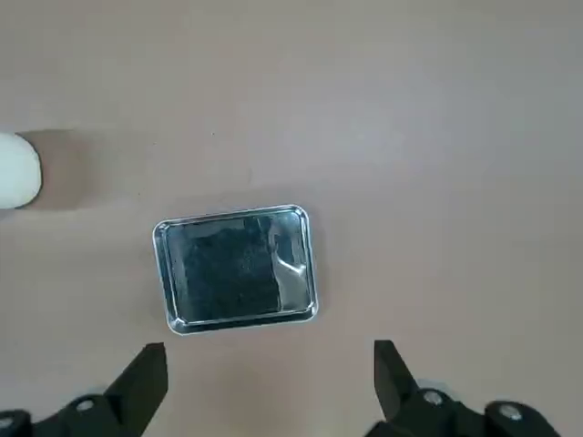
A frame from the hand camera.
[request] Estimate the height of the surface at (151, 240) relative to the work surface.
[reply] Its height is 0.0 inches.
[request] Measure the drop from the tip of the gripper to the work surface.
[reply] I'd estimate 17.9 inches.
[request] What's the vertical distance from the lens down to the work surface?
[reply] The camera is at 23.7 inches.
